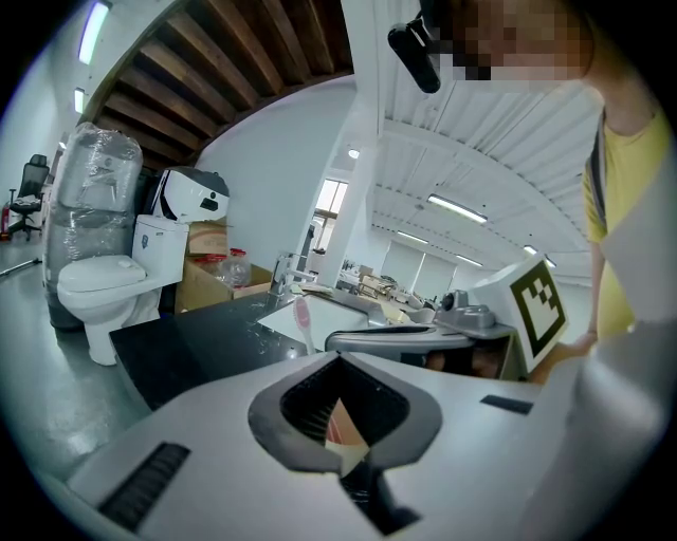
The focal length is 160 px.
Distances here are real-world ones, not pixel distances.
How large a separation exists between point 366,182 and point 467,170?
164.7 cm

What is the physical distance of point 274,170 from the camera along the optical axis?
1.22 m

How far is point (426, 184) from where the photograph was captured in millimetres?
2695

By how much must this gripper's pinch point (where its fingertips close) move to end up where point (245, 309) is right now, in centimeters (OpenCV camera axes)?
(-27.8, 5.9, 31.6)

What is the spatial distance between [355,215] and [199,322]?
2.00 m

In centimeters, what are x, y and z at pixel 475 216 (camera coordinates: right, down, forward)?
(252.3, -101.3, 232.5)

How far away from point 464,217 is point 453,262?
219.1cm

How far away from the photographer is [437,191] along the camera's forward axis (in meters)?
2.77

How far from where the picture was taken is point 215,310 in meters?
0.35

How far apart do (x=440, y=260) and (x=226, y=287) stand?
18.578 ft

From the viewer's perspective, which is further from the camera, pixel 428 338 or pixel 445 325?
pixel 445 325

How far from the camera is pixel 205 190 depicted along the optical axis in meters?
0.92

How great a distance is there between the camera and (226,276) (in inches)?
40.19

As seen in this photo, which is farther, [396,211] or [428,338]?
[396,211]

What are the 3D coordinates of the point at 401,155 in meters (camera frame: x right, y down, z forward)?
(1.048, -1.914, 2.214)

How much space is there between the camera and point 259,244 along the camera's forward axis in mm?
1271

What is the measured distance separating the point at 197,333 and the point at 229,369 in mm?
118

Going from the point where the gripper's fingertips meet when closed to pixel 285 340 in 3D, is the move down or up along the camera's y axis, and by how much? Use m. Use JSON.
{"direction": "down", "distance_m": 0.112}

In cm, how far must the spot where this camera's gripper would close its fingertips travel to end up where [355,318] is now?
58.2

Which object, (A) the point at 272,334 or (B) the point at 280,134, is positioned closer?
(A) the point at 272,334

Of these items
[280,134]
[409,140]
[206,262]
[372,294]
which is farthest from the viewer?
[372,294]

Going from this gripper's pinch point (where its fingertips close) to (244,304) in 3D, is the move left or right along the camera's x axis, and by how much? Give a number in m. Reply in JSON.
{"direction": "left", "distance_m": 0.294}

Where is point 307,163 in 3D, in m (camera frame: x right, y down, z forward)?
(-0.256, -0.900, 1.173)

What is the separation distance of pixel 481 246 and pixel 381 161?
398.4 centimetres

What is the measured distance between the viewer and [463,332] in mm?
102

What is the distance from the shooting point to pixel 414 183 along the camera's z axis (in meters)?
2.85

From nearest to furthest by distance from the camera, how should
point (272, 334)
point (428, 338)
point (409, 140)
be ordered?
point (428, 338), point (272, 334), point (409, 140)
